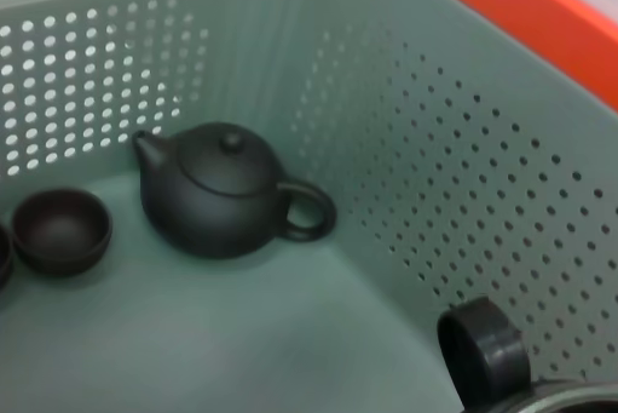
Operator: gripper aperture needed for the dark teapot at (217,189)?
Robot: 0.086 m.
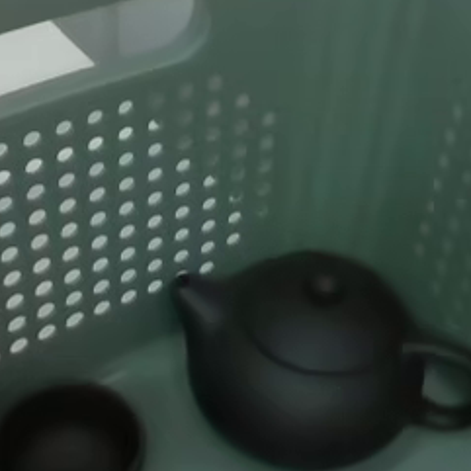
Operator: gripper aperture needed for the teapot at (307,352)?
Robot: 0.086 m.
